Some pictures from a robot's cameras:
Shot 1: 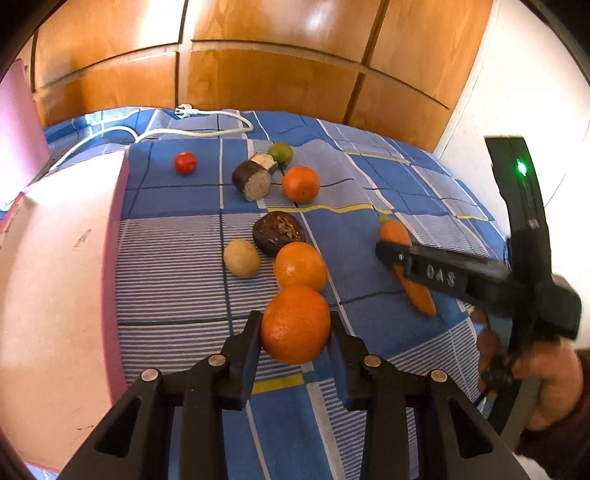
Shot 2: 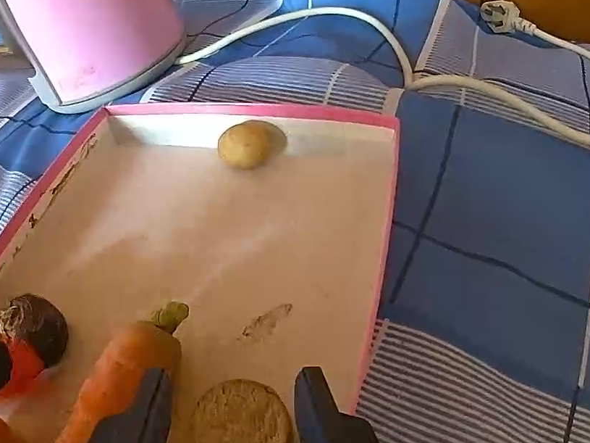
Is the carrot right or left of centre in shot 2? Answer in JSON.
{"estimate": "left"}
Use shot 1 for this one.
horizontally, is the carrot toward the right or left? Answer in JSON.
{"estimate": "right"}
